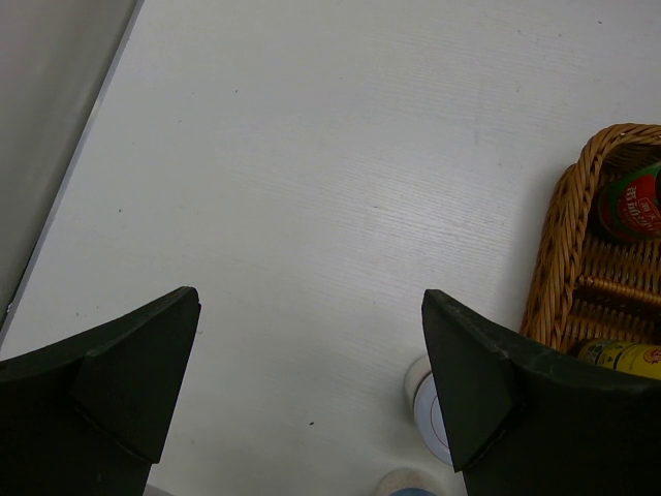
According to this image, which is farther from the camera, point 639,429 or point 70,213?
point 70,213

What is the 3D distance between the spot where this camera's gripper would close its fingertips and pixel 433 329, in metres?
0.046

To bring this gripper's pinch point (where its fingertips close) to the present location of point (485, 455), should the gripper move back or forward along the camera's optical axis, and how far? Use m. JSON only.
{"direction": "back", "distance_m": 0.059}

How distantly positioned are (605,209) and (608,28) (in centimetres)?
18.8

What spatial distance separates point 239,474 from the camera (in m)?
0.342

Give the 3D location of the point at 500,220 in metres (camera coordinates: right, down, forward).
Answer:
(0.155, -0.027, 0.352)

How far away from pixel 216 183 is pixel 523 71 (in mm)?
305

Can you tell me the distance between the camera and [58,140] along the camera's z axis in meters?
0.421

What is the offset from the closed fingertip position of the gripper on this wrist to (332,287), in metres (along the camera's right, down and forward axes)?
(0.014, 0.015, 0.210)

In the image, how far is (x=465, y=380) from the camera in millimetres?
103

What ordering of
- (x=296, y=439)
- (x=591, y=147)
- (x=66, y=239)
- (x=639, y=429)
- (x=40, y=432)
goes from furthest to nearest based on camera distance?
(x=66, y=239)
(x=296, y=439)
(x=591, y=147)
(x=40, y=432)
(x=639, y=429)

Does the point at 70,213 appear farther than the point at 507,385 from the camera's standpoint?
Yes

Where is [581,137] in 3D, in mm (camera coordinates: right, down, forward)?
(230, -101, 355)

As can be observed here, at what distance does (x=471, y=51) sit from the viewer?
1.246ft

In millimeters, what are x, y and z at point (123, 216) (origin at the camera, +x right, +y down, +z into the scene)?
(-195, -35, 395)

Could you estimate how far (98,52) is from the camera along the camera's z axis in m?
0.435

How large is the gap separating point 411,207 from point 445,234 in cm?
3.8

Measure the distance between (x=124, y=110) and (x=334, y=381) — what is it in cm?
34.1

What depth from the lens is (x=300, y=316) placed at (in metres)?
0.358

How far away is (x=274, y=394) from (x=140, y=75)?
34.7 cm

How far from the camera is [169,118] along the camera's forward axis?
1.332 ft

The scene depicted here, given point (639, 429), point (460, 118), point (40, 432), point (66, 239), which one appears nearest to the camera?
point (639, 429)

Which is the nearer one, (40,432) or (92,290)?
(40,432)

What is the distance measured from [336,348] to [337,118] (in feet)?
0.699

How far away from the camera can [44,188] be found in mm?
419

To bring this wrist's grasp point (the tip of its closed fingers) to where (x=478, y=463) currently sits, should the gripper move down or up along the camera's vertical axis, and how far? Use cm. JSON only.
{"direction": "down", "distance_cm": 3.3}

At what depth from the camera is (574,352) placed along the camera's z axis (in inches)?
12.54
